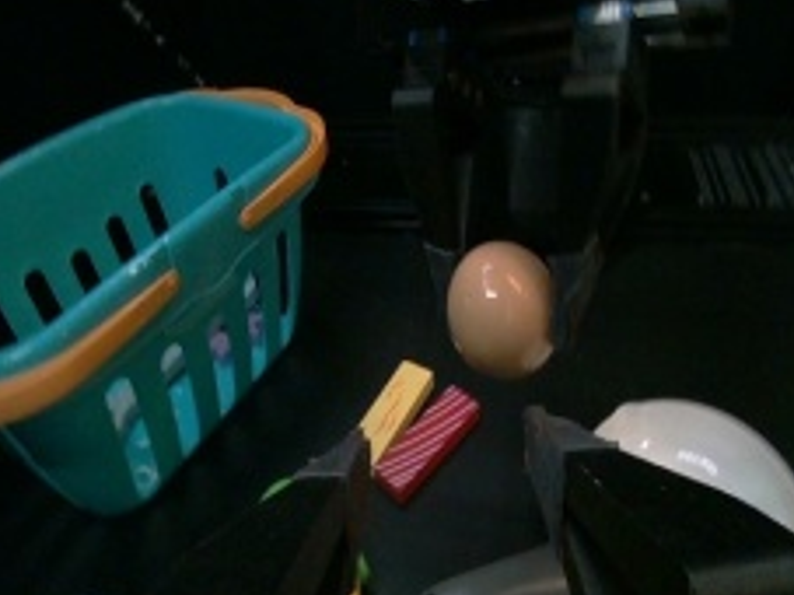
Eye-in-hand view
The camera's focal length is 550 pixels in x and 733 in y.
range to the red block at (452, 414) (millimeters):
373
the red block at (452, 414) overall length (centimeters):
7.9
